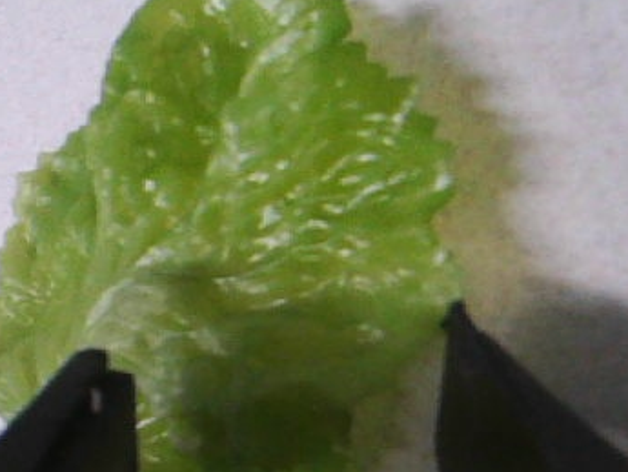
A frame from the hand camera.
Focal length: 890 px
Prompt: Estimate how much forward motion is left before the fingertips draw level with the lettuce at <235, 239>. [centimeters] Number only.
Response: 2.2

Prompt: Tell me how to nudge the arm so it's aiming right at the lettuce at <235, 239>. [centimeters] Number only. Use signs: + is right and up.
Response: -0.7, 1.4

